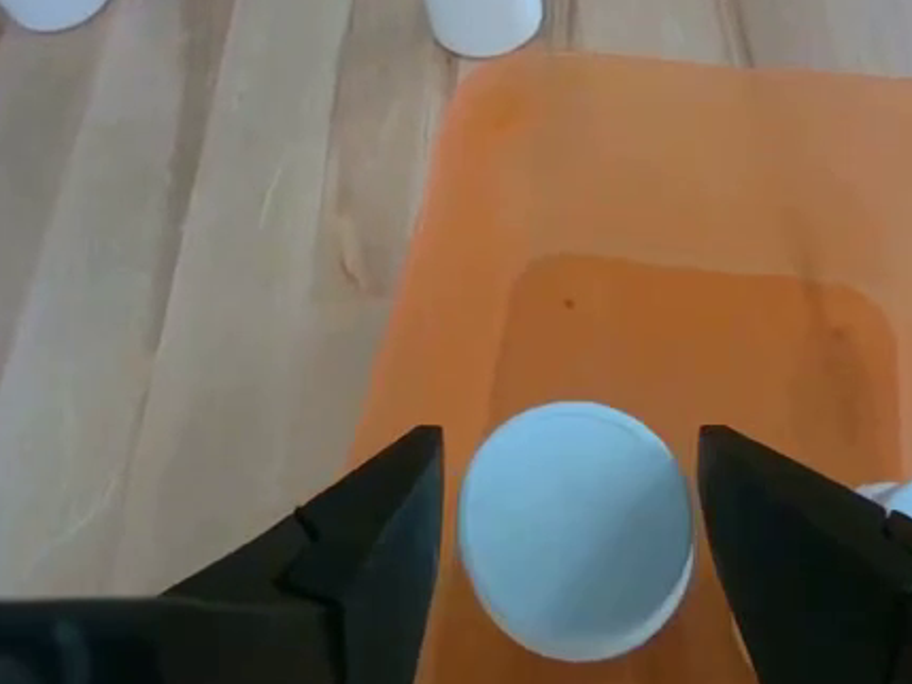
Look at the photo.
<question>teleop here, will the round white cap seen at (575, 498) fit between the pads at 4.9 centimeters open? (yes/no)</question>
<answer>yes</answer>
